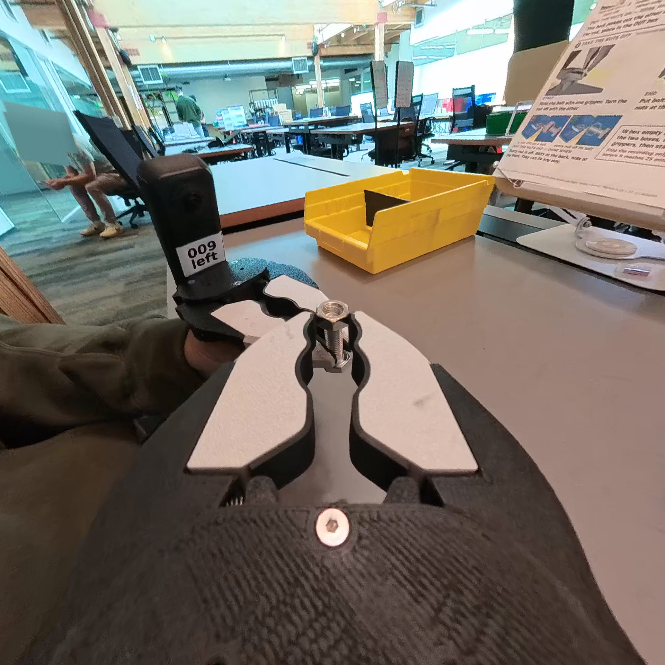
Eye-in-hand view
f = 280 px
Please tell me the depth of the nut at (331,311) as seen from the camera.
14.9 cm
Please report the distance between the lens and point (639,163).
32.0 cm
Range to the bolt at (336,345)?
15.3 cm
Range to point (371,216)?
60.9 cm
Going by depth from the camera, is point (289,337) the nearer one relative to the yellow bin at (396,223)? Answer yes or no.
Yes
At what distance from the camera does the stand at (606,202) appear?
33.7 cm
